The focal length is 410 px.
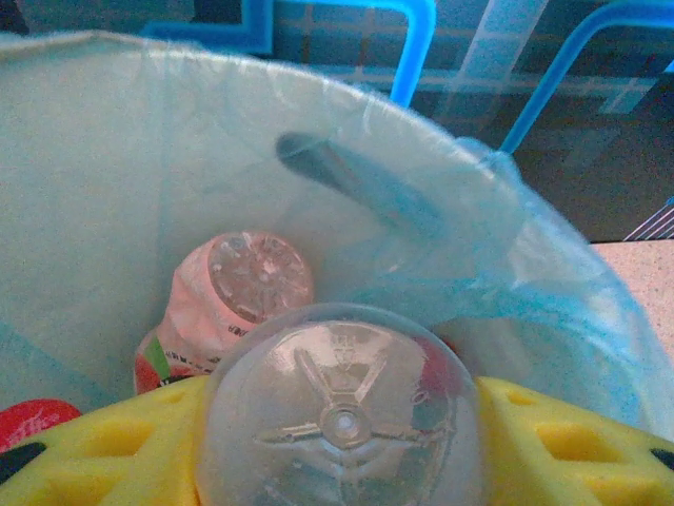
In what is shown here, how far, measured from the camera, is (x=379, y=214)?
0.18m

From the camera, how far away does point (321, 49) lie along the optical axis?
10.12 inches

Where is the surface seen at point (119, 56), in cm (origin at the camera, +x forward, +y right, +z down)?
(14.9, -8.0, -7.2)

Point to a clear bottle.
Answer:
[337,401]

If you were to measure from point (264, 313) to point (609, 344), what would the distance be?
0.13 m

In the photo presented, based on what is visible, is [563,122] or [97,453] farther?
[563,122]

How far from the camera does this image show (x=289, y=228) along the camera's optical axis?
0.22 m

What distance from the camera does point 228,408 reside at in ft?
0.26

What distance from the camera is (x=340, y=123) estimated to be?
0.17m

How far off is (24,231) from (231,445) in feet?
0.49

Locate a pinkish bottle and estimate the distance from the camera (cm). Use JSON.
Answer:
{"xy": [237, 306], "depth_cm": 18.3}

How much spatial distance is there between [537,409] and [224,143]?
16.0cm

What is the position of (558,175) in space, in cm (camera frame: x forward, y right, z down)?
(40.8, 22.2, -7.7)

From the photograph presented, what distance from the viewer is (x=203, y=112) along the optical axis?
0.17m

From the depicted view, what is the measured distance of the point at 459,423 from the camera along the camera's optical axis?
0.08m

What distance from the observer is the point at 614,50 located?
11.52 inches

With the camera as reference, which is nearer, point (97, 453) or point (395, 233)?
point (97, 453)

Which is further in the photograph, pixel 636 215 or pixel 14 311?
pixel 636 215

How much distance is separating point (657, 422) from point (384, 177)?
11.5 cm
